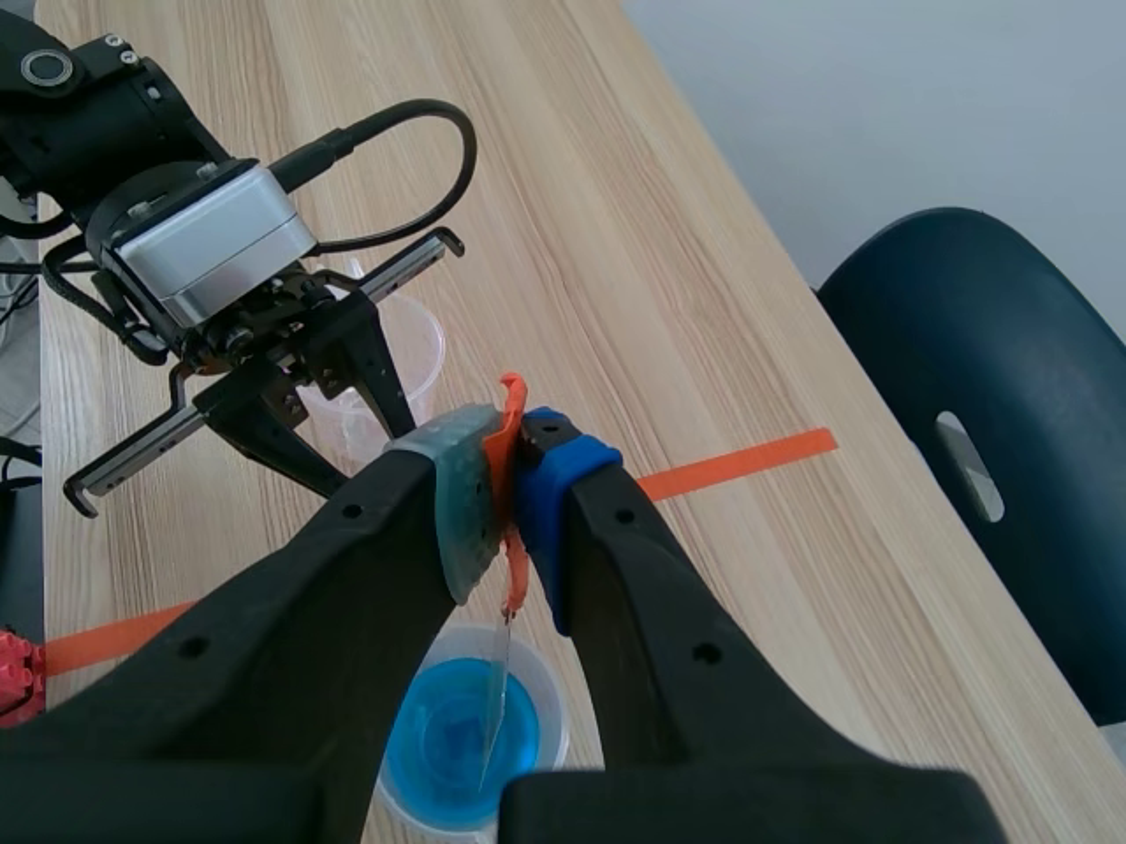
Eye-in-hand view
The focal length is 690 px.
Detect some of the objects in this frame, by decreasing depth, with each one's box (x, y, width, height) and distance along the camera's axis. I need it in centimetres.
dark blue chair: [818, 209, 308, 515]; 60.0 cm
clear plastic cup: [297, 292, 148, 183]; 44.5 cm
orange tape strip: [46, 427, 791, 250]; 38.5 cm
red plastic object: [0, 633, 46, 95]; 36.1 cm
clear plastic cup: [377, 624, 193, 220]; 36.0 cm

